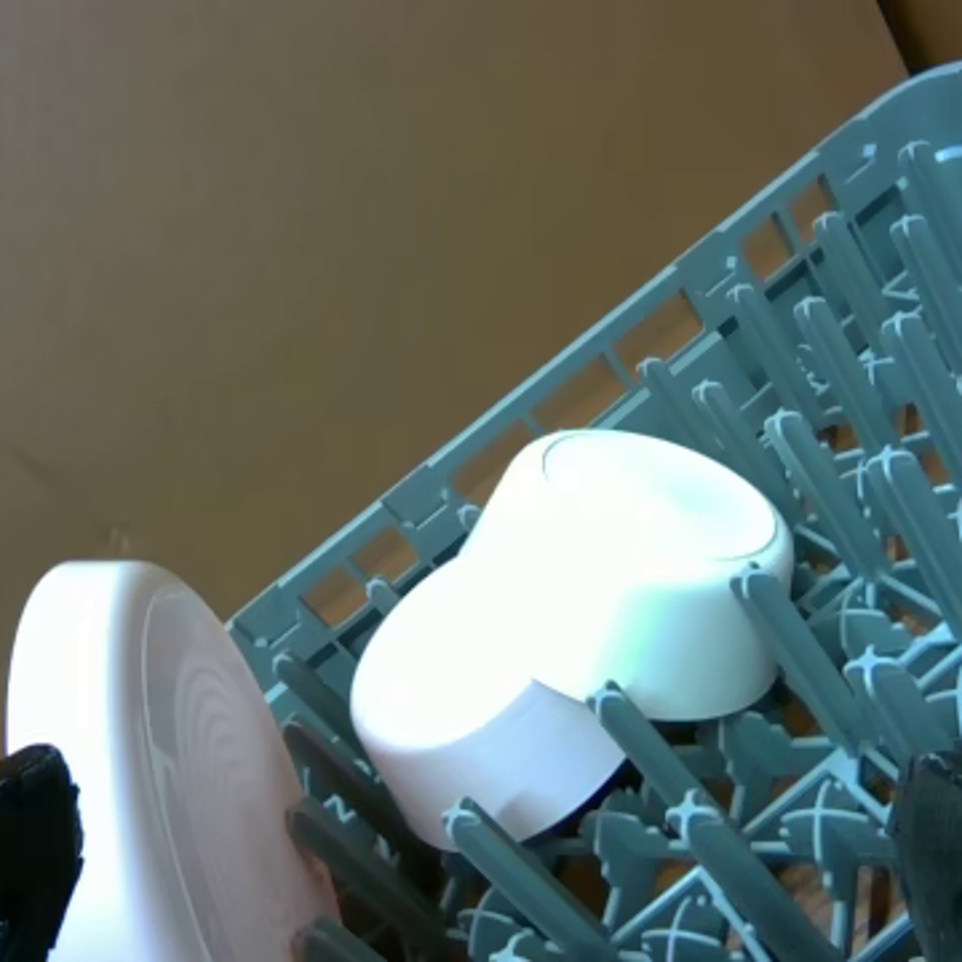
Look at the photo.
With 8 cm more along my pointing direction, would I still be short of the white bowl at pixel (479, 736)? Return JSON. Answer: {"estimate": true}
